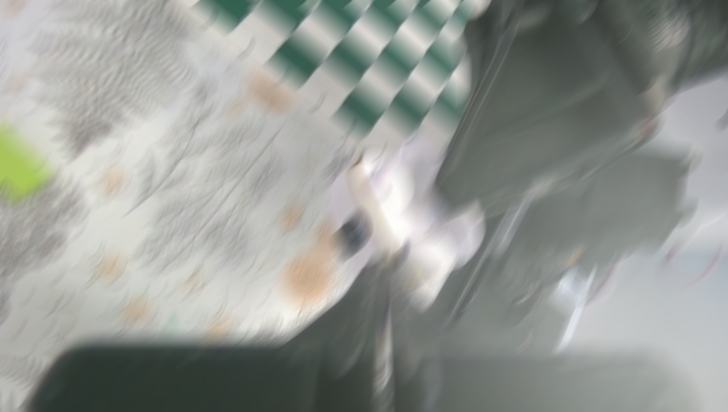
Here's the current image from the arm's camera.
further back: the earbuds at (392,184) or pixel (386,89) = pixel (386,89)
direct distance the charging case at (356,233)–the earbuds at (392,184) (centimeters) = 2.3
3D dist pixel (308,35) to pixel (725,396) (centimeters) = 68.5
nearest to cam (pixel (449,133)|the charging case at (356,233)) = charging case at (356,233)
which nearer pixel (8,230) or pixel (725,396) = pixel (8,230)
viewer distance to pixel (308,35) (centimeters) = 41.7
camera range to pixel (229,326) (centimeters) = 33.7
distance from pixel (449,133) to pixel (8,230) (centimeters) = 37.1
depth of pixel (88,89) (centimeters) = 33.6
